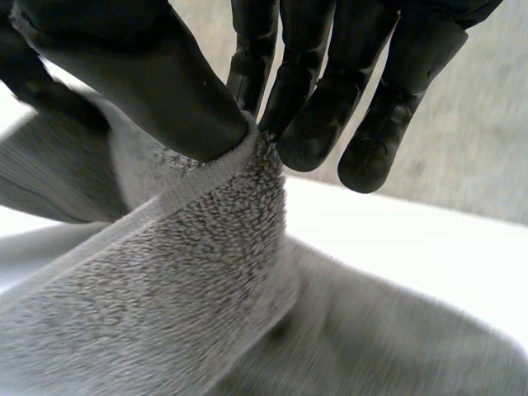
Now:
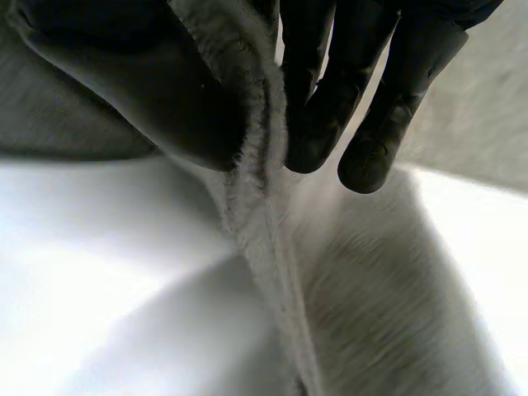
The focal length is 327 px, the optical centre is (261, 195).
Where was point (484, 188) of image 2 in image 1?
[365, 196]
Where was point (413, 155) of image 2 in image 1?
[320, 175]
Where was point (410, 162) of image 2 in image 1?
[318, 180]
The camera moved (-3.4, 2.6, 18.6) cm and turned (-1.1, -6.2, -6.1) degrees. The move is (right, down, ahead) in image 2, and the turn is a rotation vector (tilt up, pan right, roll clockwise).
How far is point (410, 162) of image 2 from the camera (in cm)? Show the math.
In image 1: (318, 180)
Lens distortion: small
Without the rotation = (318, 180) rotated by (1.1, 6.2, 6.1) degrees = (357, 181)
Shift in x = 357 − 410 = -53 px
Pixels from centre = 357 − 261 = 96 px
Depth = (focal length × move right − pixels from centre × move ahead) / shift = (327 × (-3.4) − 96 × 18.6) / (-53) = (-1111.8 − 1785.6) / (-53) = -2897.4 / (-53) = 54.7 cm
